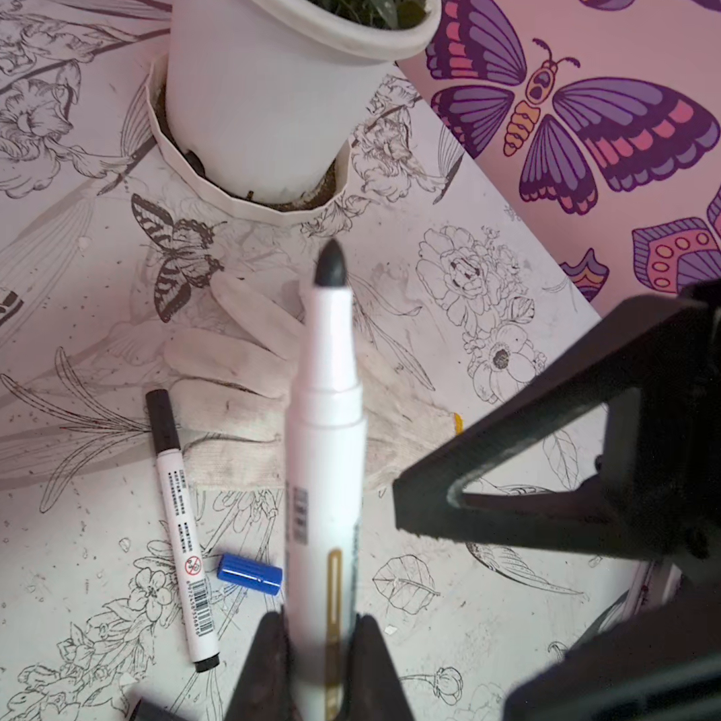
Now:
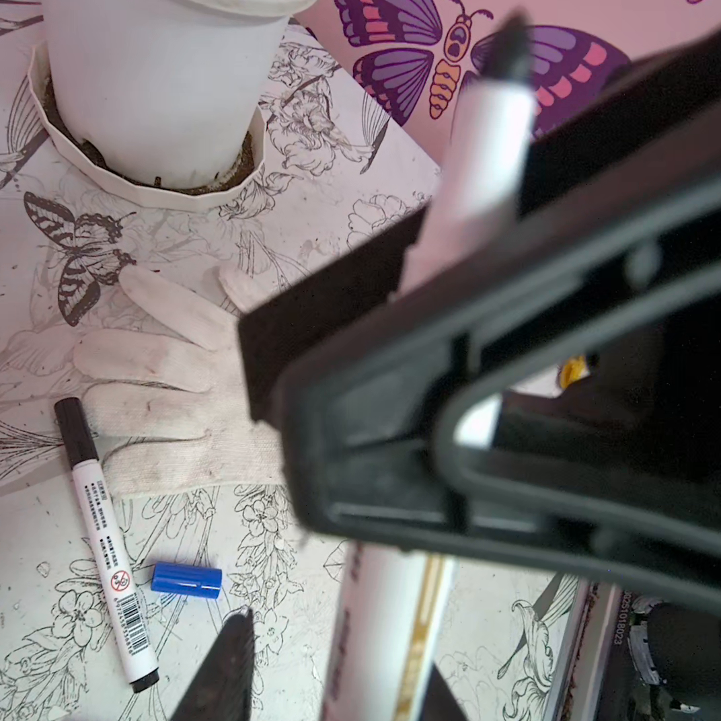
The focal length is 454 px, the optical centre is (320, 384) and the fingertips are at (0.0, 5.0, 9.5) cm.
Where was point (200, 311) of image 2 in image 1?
[278, 321]
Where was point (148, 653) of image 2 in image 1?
[212, 637]
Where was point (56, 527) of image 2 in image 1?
[139, 507]
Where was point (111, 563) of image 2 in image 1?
[187, 548]
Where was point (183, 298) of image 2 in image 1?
[264, 307]
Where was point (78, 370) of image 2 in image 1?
[167, 364]
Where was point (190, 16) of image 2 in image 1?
[311, 53]
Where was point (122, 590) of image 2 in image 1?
[194, 574]
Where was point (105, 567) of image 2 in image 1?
[180, 551]
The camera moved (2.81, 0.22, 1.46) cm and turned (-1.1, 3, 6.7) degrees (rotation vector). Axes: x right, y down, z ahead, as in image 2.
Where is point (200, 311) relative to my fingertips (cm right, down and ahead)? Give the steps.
In image 1: (278, 321)
Lens distortion: small
Without the rotation = (278, 321) rotated by (1.1, -3, -6.7) degrees = (246, 318)
Disparity in x = 246 − 200 = 46 px
Pixels from centre = 246 − 320 = -74 px
Depth = (focal length × move right − pixels from centre × move ahead) ÷ disparity = (454 × 2.81 − (-74) × 1.46) ÷ 46 = (1275.74 − (-108.04)) ÷ 46 = 1383.78 ÷ 46 = 30.1 cm
Right of the camera ≈ -8.0 cm
Down from the camera ≈ -4.5 cm
Offset = (right, down, depth) − fingertips = (-8.0, -4.5, 30.1) − (0.0, 5.0, 9.5) = (-8.0, -9.5, 20.6) cm
Would closing now pinch that exact spot? no
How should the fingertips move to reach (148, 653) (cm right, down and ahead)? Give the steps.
In image 1: (212, 637)
Lens distortion: small
Without the rotation = (212, 637) rotated by (1.1, -3, -6.7) degrees = (218, 641)
Disparity in x = 218 − 148 = 70 px
Pixels from centre = 218 − 320 = -102 px
Depth = (focal length × move right − pixels from centre × move ahead) ÷ disparity = (454 × 2.81 − (-102) × 1.46) ÷ 70 = (1275.74 − (-148.92)) ÷ 70 = 1424.66 ÷ 70 = 20.4 cm
Right of the camera ≈ -7.7 cm
Down from the camera ≈ 11.3 cm
Offset = (right, down, depth) − fingertips = (-7.7, 11.3, 20.4) − (0.0, 5.0, 9.5) = (-7.7, 6.3, 10.9) cm
Would closing now pinch that exact spot? no
